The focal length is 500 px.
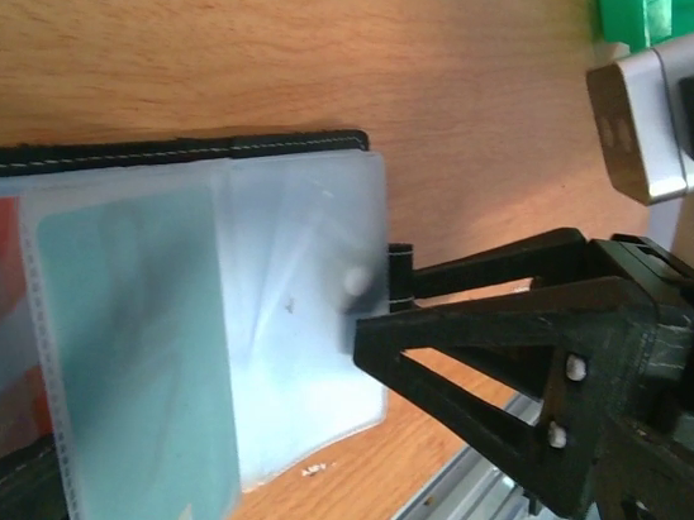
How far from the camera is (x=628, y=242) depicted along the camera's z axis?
0.178 meters

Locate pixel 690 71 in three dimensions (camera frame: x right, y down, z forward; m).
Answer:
(0.084, -0.046, 0.119)

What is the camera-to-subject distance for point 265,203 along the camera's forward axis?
0.132 meters

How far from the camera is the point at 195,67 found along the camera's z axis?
0.123 meters

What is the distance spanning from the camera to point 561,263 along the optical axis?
17.4cm

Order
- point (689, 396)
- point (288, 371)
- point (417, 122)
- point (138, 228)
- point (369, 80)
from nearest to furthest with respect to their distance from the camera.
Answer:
point (138, 228) < point (689, 396) < point (288, 371) < point (369, 80) < point (417, 122)

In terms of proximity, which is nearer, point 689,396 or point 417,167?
point 689,396

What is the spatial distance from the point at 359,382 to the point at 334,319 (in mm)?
27

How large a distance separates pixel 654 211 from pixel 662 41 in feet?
1.091

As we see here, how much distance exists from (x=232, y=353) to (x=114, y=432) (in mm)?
43

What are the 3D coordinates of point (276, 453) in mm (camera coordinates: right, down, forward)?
(-21, 59, 150)

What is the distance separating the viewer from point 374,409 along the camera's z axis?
0.175 m

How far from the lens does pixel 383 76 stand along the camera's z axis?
0.177m

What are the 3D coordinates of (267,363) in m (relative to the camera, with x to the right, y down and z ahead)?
(-0.022, 0.029, 0.140)

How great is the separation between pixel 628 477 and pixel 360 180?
0.346 feet

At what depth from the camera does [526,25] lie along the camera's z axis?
257 mm

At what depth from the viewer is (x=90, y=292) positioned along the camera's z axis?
83mm

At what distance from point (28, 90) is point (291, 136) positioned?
6.8cm

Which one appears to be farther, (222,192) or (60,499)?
(222,192)

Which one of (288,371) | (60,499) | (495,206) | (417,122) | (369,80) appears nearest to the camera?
(60,499)

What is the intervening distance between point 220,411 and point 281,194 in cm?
5.9

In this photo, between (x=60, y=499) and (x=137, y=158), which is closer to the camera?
(x=60, y=499)

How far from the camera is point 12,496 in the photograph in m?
0.065
